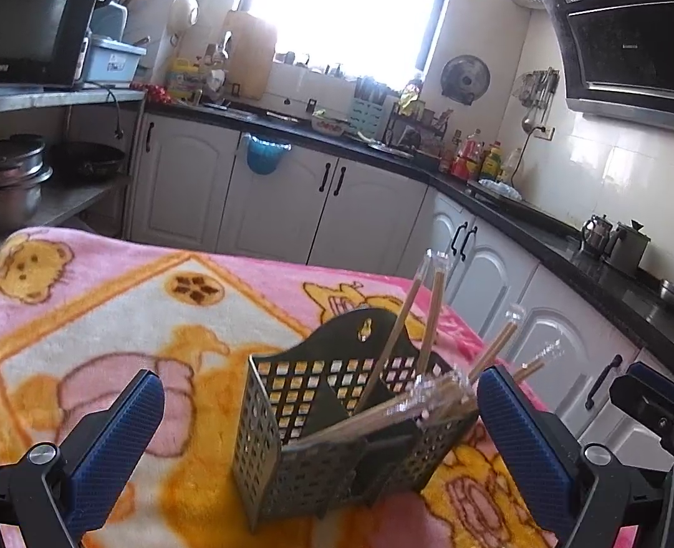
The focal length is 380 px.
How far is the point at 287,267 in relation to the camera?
69.4cm

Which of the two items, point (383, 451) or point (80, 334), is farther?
point (80, 334)

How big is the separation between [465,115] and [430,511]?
2.136m

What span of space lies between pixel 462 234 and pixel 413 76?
3.986ft

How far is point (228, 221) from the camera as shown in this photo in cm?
157.0

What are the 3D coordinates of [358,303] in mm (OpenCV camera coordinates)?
(37, 50, 646)

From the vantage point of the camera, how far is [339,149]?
4.930 feet

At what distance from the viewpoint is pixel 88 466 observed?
2.44 inches

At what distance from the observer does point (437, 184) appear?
59.53 inches

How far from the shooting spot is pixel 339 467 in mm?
240

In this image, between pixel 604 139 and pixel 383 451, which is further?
pixel 604 139

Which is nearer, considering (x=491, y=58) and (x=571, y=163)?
(x=571, y=163)

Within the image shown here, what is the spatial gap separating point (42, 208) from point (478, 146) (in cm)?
185.0

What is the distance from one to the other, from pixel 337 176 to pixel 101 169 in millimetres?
925

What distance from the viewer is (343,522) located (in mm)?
271

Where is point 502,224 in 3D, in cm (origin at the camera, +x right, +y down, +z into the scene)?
(47.9, -14.2, 103.5)

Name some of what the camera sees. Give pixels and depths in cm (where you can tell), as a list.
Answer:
- dark perforated utensil basket [353, 435]
- pink bear blanket [78, 348]: 33.7 cm

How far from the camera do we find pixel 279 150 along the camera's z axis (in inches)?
54.10
